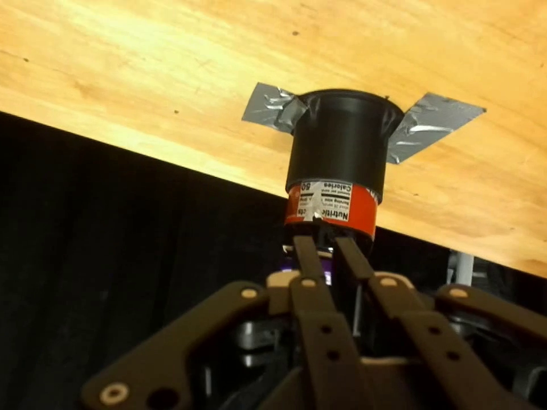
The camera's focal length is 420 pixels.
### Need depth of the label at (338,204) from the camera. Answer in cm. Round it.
roughly 32 cm

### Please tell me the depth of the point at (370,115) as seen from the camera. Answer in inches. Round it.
roughly 13 in

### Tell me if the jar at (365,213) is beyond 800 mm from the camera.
no

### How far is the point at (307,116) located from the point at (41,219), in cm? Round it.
roughly 48 cm

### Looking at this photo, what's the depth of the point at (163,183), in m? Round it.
roughly 0.71 m

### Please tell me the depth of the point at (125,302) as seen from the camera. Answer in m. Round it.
roughly 0.63 m

